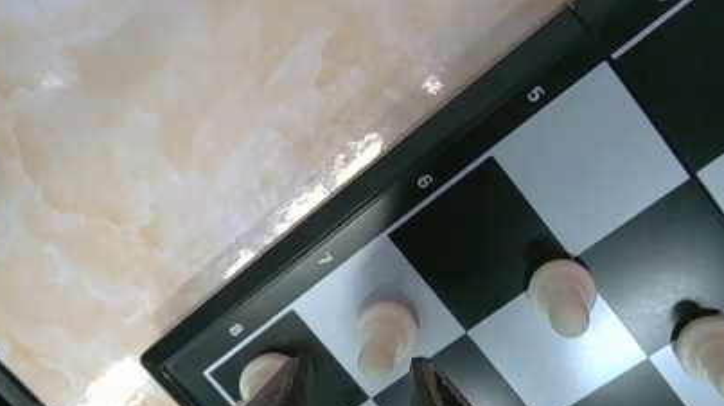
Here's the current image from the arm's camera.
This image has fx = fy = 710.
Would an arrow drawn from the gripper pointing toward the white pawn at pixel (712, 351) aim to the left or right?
Right
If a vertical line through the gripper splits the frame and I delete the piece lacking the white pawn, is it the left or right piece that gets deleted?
Left
